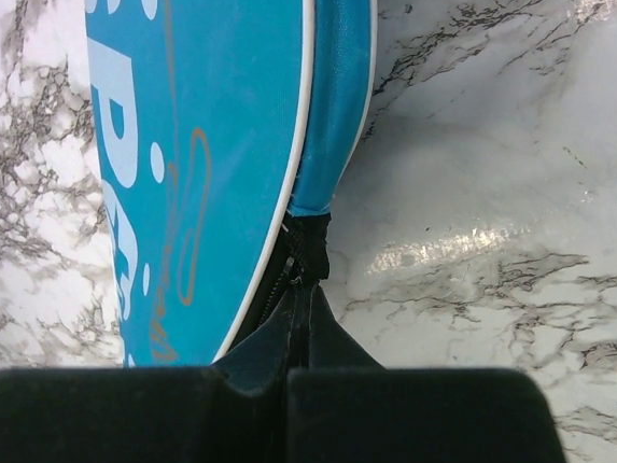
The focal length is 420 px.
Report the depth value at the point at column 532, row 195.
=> Close to 19.1 cm.
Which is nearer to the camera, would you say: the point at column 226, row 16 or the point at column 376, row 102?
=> The point at column 226, row 16 is closer.
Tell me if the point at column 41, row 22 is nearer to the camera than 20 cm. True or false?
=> False
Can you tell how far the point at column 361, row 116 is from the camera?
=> Approximately 12.0 cm.
